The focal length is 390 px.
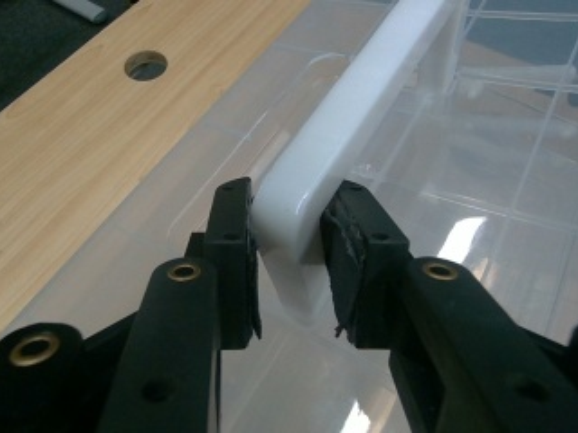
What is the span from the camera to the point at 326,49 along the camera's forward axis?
0.47 meters

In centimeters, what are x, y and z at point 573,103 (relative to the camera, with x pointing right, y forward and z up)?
(30.5, 44.3, 12.2)

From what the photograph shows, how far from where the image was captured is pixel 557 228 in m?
0.37

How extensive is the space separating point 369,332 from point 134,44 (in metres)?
0.48

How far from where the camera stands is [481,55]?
469 mm

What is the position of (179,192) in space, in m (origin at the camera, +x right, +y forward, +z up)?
(-0.104, 0.367, 0.023)

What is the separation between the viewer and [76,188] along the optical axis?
361 millimetres

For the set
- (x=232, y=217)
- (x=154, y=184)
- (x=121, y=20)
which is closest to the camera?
(x=232, y=217)

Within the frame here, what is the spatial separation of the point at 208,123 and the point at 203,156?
1.63 inches

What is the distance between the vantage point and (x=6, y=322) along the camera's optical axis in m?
0.30

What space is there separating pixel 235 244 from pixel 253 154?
1.053 ft

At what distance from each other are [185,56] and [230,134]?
12.8 cm

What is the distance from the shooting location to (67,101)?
408 millimetres

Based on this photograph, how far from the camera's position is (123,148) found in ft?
1.26

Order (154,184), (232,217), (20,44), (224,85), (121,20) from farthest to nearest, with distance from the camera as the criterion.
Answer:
(20,44) → (121,20) → (224,85) → (154,184) → (232,217)

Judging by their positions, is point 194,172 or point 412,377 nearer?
point 412,377

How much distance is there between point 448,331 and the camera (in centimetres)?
6.2

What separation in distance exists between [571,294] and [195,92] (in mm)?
405

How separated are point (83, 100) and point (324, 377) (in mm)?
370

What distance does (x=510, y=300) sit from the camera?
34.2 cm

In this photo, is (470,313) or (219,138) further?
(219,138)

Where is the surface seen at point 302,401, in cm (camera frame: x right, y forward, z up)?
(1.0, 29.4, -13.9)

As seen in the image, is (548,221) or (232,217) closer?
(232,217)
